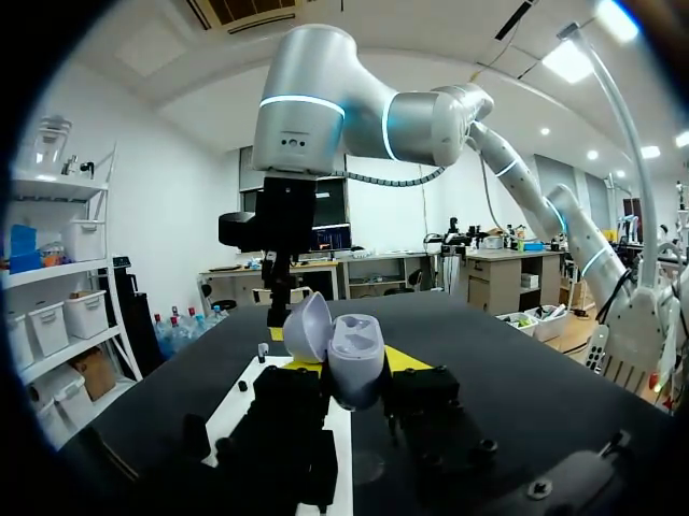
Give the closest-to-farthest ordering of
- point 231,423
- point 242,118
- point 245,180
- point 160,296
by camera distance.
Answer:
point 231,423, point 160,296, point 242,118, point 245,180

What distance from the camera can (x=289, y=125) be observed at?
0.181 metres

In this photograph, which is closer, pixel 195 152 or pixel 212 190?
pixel 195 152

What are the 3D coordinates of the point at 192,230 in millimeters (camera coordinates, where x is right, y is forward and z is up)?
(-1874, 2107, 370)

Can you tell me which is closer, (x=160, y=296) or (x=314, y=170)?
(x=314, y=170)

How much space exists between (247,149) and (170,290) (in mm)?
2317

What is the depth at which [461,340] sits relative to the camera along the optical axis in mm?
353

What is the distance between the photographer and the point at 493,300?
1.596 meters

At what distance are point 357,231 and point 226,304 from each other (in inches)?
70.51

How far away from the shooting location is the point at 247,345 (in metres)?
0.385

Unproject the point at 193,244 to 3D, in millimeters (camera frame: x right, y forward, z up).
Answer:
(-1859, 2124, 208)

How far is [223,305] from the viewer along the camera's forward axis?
199.6 centimetres

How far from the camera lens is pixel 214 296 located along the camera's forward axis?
7.833 ft

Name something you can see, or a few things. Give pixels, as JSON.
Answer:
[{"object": "lavender earbud case", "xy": [345, 349]}]

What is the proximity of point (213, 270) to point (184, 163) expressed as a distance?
133.7 cm

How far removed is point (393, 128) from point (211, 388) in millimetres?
414

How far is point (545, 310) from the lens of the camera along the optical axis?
1391mm

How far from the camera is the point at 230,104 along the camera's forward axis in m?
1.673
